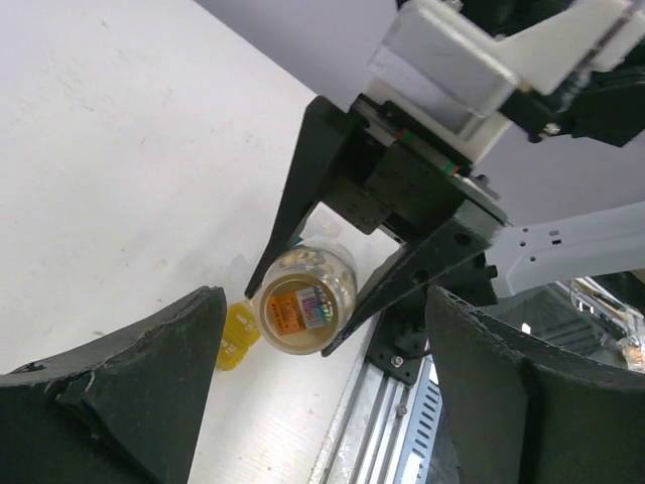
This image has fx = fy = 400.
Query: Depth reading at the point at 360,175, in cm? Reply in plain English.
Result: The point at 360,175 sits about 21.9 centimeters away.
Query: Depth reading at the point at 142,159, in cm? Reply in plain English.
Result: The point at 142,159 sits about 44.7 centimeters away.
Query: Depth reading at the point at 59,69, in cm? Reply in plain English.
Result: The point at 59,69 sits about 45.2 centimeters away.
Query: Depth reading at the point at 270,92, in cm? Reply in plain English.
Result: The point at 270,92 sits about 59.9 centimeters away.
Query: Depth reading at the point at 467,343, in cm? Reply in plain English.
Result: The point at 467,343 sits about 10.1 centimeters away.
